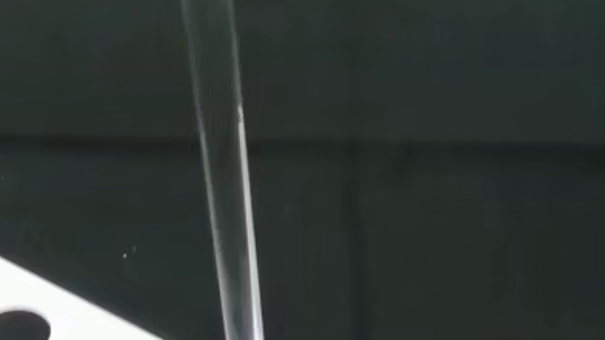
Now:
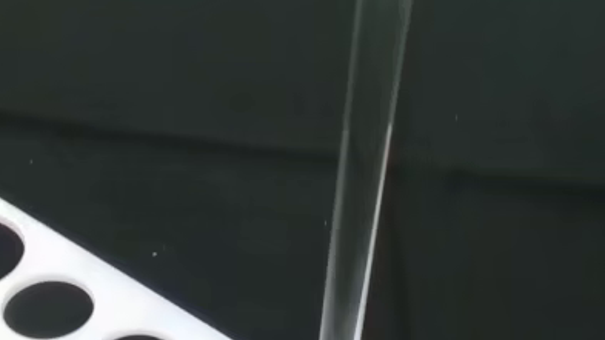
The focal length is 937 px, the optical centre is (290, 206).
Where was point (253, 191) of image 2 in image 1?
hidden
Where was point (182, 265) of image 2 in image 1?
[151, 266]
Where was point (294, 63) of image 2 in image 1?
[248, 53]
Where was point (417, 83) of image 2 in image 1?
[368, 61]
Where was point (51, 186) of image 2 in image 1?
[22, 202]
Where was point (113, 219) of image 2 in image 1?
[82, 228]
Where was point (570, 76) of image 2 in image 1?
[516, 36]
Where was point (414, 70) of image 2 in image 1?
[364, 47]
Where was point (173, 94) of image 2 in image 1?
[132, 98]
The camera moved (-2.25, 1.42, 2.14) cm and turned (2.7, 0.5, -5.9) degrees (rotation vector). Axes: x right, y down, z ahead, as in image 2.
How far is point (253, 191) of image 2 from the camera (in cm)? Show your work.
Same point in image 1: hidden, so can't triangulate
Estimated depth ≈ 41.6 cm
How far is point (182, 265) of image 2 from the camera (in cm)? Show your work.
Same point in image 1: (151, 266)
Lens distortion: small
Corrected for the turn = (151, 266) rotated by (-2.7, -0.5, 5.9) degrees = (134, 295)
Disparity in x = 134 - 182 = -48 px
Pixels from centre = 134 - 290 = -156 px
Depth = (focal length * move right - pixels from centre * move ahead) / disparity = (937 * (-2.25) - (-156) * 2.14) / (-48) = (-2108.25 - (-333.84)) / (-48) = -1774.41 / (-48) = 37.0 cm
